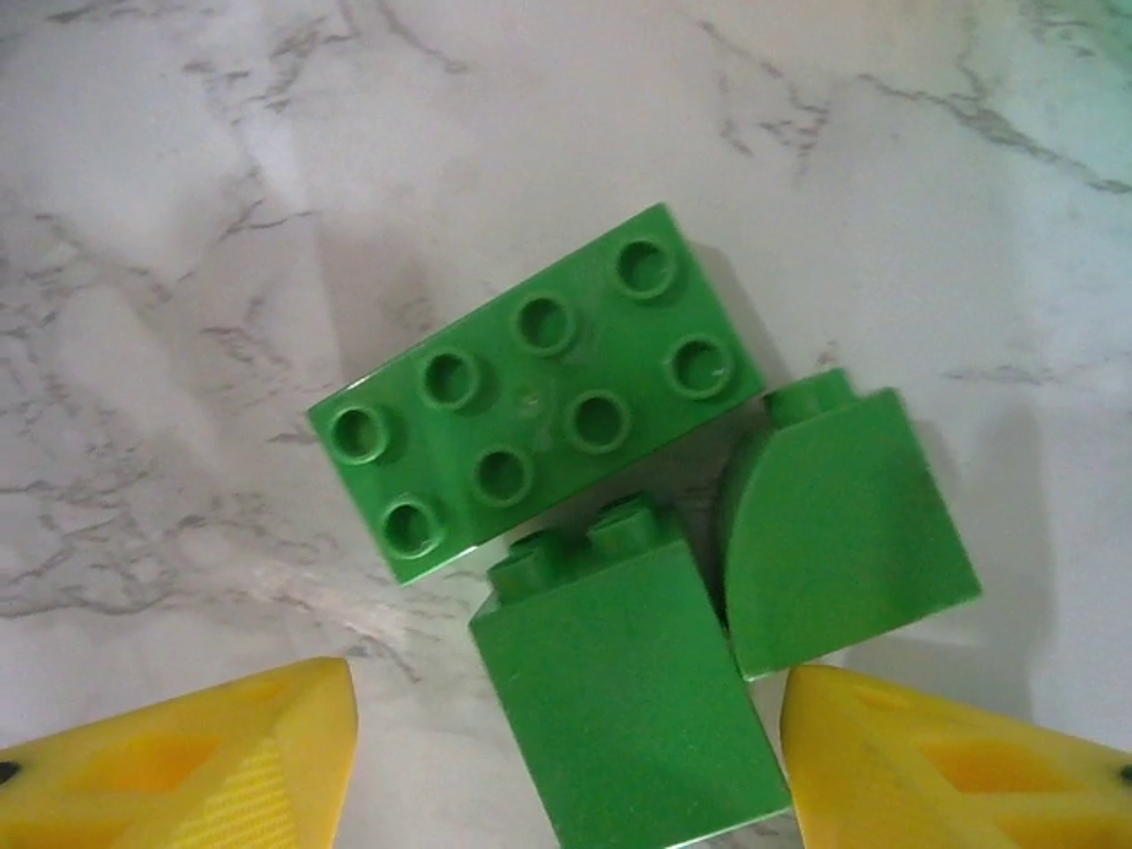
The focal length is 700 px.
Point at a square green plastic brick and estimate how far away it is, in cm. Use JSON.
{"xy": [627, 699], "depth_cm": 9.0}
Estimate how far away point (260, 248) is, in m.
0.127
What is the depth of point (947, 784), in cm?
6.1
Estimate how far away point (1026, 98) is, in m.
0.112
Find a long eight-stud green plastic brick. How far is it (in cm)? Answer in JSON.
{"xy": [531, 398], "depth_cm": 10.1}
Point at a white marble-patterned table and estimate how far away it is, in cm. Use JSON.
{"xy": [161, 197], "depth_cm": 12.9}
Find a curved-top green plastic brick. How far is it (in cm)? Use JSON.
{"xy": [842, 531], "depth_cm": 8.7}
